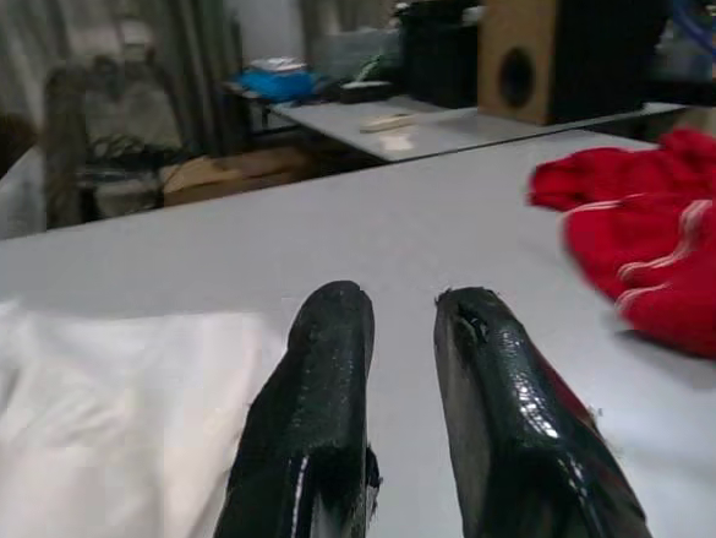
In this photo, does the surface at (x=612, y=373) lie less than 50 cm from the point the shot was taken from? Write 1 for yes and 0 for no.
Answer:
1
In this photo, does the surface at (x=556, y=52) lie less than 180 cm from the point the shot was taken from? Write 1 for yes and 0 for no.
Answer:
1
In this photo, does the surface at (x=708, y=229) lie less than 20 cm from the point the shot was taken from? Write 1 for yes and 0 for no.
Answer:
0
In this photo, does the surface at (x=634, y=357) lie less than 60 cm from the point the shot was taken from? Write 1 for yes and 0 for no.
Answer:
1
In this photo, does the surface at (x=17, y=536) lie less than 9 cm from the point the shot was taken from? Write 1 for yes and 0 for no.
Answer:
0
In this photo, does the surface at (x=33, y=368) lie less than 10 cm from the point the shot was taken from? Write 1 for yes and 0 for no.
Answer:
0
